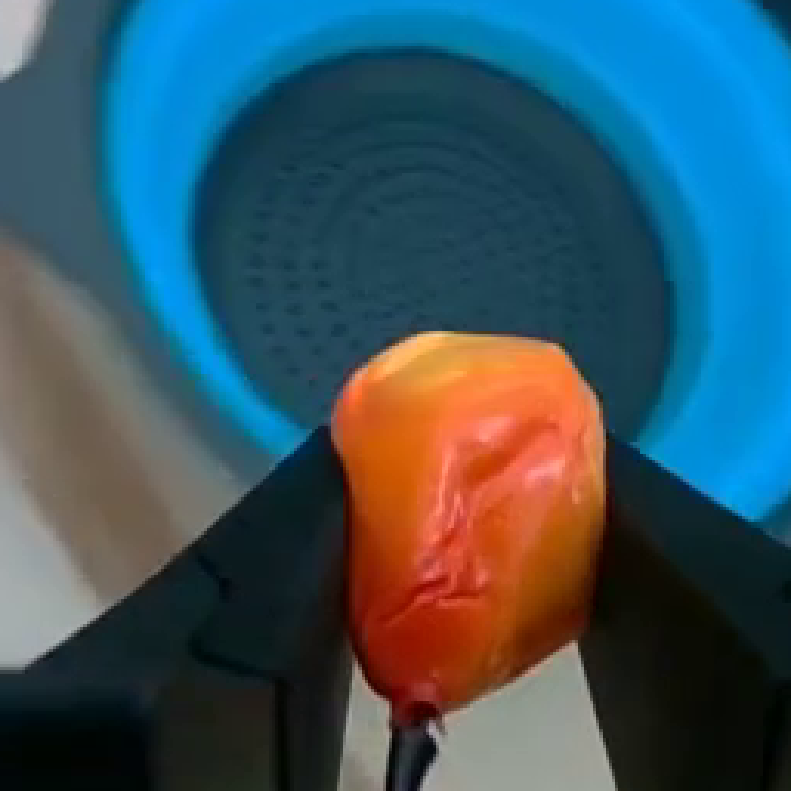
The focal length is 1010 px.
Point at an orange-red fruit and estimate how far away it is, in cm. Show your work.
Location: (468, 412)
Endpoints: (458, 334), (491, 691)
Apparent size = √((491 - 458)² + (691 - 334)²) = 359 px
Real size ≈ 3.3 cm
Distance from the camera = focal length · real size / apparent size = 1010 · 3.3 / 359 = 9.3 cm
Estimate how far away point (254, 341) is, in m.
0.265
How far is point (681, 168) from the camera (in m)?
0.286
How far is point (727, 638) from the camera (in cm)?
6.6
